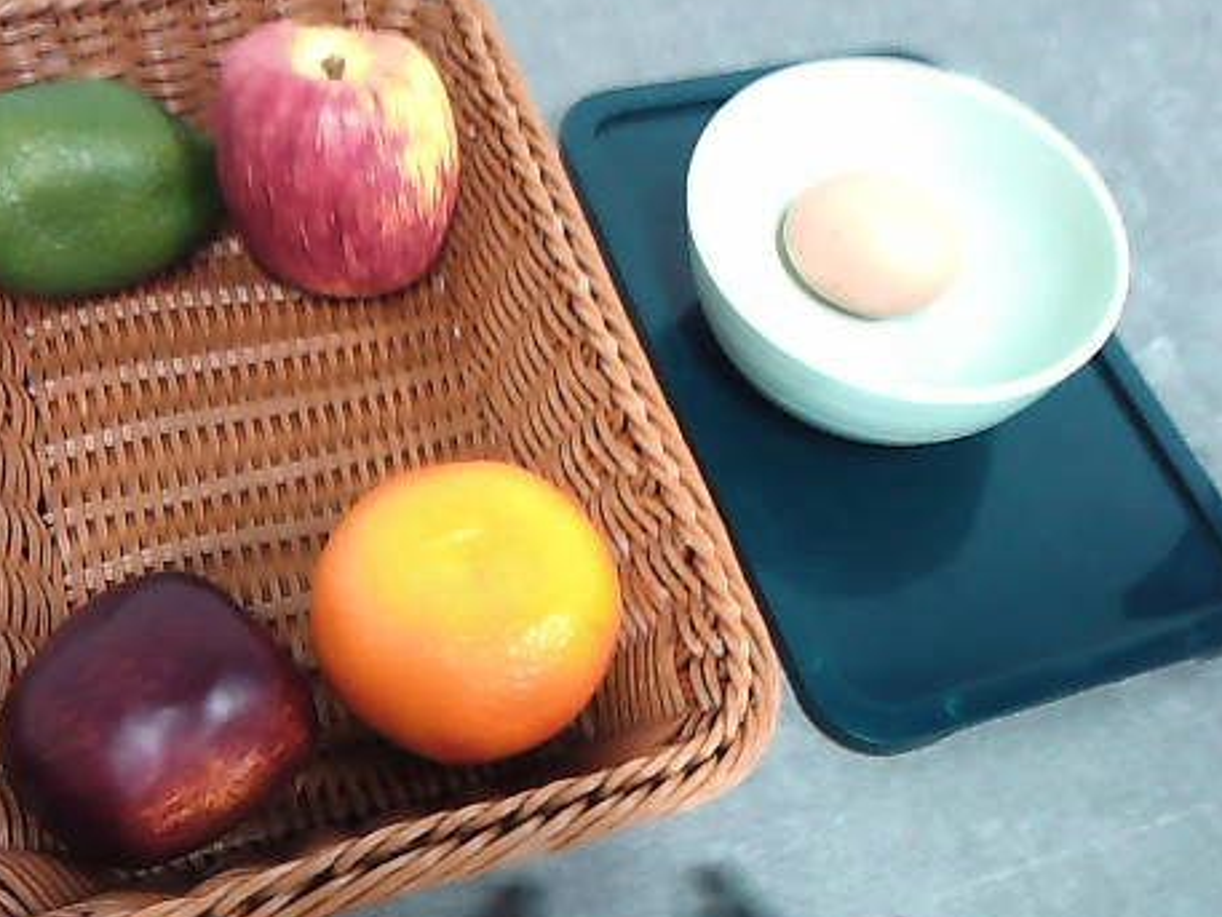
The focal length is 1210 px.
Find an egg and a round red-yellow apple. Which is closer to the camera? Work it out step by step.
Egg: at (873, 241), depth ~ 42.7 cm
Round red-yellow apple: at (338, 153), depth ~ 33.3 cm
Depths: 33.3 < 42.7
Answer: round red-yellow apple
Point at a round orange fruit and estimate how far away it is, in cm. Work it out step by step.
Location: (463, 586)
Edges: (311, 612), (619, 612)
Apparent span = 619 - 311 = 308 px
True span ~ 7.3 cm
Distance = focal length * true span / apparent span = 1210 * 7.3 / 308 = 28.7 cm
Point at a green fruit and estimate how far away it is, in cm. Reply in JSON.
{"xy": [60, 185], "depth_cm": 33.6}
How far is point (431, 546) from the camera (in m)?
0.283
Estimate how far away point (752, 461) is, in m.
0.392
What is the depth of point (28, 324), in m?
0.368
